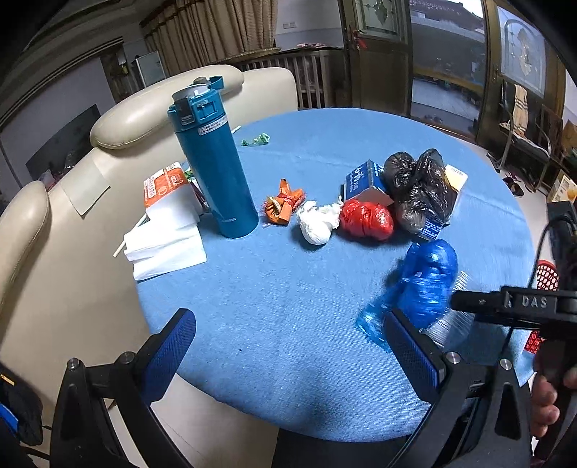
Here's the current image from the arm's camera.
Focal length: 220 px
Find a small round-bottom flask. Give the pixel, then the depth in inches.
no small round-bottom flask in this image
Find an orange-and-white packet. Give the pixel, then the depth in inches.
(x=162, y=183), 14.0 inches
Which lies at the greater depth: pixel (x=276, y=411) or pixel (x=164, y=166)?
pixel (x=164, y=166)
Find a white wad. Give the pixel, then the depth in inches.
(x=317, y=225), 11.1 inches
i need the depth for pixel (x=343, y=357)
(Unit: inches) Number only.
8.1
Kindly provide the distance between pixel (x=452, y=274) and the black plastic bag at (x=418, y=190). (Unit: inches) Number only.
4.7
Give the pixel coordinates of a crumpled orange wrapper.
(x=283, y=203)
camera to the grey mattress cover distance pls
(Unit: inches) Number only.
no grey mattress cover in view
